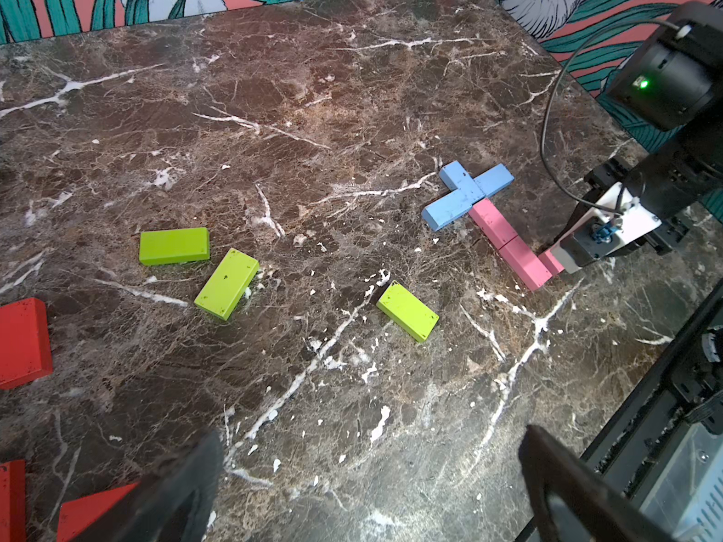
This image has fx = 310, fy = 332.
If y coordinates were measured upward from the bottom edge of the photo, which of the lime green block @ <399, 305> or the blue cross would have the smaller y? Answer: the lime green block
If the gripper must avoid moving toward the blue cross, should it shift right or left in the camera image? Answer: left
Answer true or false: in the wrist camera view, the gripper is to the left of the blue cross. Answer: true
